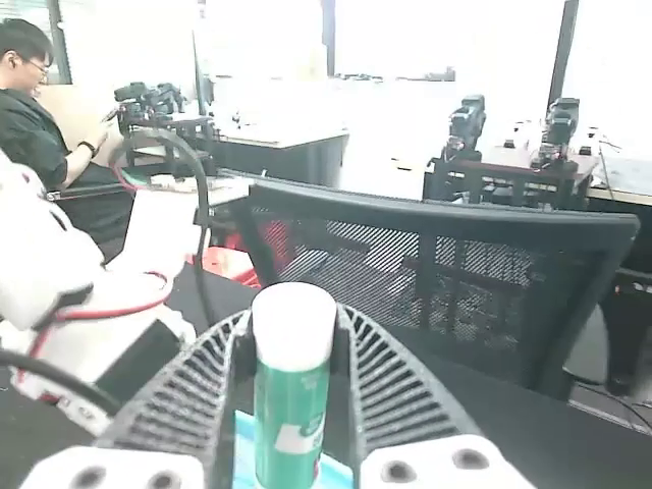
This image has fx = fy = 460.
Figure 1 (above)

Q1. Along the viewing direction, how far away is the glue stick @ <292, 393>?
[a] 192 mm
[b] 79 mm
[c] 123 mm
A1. [c]

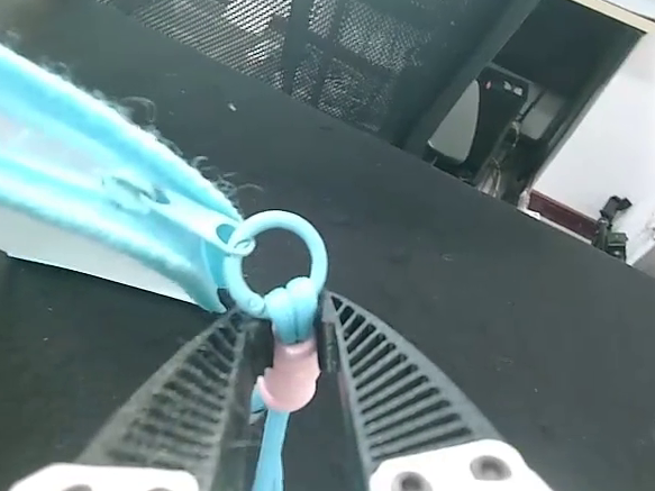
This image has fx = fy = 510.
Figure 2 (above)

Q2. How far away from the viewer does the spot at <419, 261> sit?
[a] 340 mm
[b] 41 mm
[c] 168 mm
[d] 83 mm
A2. [a]

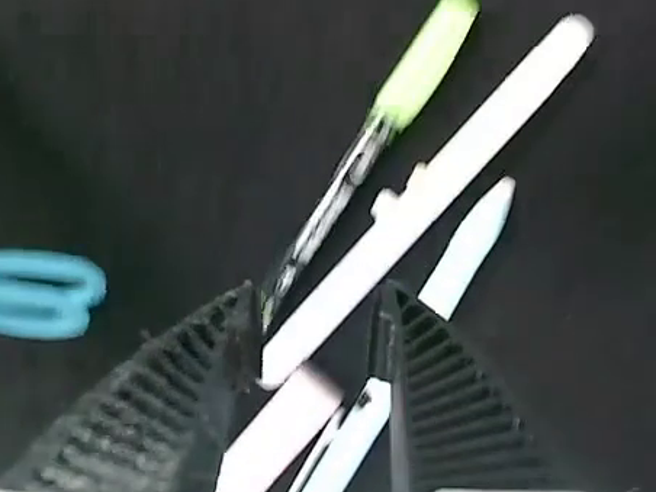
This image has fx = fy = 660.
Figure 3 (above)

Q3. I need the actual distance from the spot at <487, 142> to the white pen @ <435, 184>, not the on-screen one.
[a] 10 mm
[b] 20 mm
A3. [b]

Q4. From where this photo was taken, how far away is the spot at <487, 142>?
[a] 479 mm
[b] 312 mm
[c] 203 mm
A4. [c]

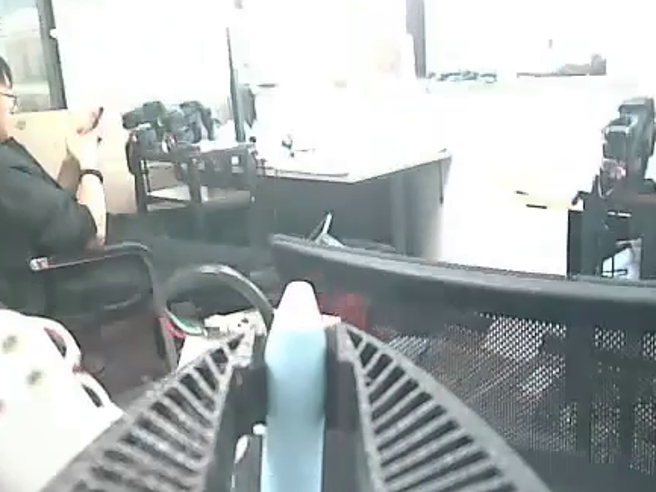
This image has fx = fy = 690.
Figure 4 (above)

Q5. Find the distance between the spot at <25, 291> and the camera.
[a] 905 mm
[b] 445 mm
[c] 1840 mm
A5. [c]

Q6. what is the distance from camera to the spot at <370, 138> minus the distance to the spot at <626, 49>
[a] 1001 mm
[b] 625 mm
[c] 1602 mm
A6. [a]

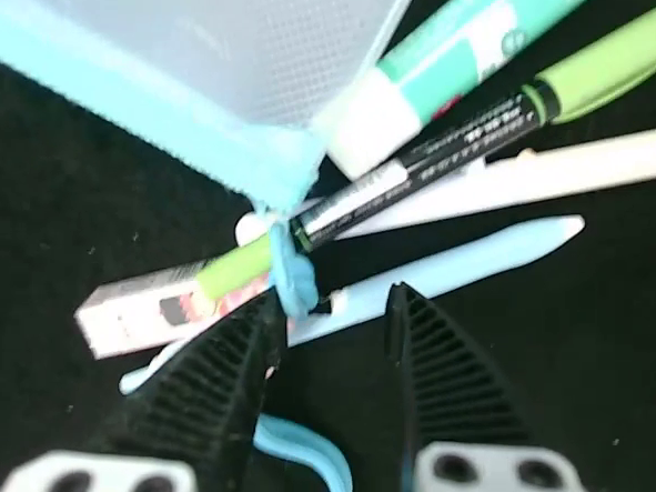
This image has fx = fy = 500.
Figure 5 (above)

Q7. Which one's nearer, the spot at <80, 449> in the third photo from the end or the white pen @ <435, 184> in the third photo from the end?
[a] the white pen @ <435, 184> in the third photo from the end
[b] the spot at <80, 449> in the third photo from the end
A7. [b]

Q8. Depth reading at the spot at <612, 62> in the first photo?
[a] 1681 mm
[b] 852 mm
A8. [a]

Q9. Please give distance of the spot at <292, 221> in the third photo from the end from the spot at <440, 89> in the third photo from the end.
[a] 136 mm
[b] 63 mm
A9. [b]

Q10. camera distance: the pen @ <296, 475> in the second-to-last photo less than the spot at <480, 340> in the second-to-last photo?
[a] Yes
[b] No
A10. [a]

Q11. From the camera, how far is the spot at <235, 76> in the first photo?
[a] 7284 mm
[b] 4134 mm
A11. [b]

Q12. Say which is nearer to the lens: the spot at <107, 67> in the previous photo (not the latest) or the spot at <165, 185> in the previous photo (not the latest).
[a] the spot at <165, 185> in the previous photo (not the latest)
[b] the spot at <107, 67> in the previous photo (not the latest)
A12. [a]

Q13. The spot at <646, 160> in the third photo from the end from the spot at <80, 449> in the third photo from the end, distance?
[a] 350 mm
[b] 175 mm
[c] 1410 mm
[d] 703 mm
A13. [b]

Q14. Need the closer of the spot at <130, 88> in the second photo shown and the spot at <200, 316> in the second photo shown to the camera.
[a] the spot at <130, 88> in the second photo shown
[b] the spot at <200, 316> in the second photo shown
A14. [b]

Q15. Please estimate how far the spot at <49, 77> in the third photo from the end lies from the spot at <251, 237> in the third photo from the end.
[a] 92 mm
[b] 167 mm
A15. [a]

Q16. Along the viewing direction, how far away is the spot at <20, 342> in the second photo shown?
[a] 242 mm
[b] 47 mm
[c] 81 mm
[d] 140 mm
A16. [a]

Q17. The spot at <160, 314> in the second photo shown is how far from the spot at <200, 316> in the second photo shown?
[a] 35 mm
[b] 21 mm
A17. [b]

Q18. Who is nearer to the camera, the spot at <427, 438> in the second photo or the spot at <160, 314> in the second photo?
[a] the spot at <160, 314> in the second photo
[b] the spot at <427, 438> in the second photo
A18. [b]

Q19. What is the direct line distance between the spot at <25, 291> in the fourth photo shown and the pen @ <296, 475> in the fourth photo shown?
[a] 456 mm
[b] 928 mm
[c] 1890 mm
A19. [c]

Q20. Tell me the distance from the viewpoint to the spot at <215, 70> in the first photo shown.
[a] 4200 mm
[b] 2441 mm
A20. [a]

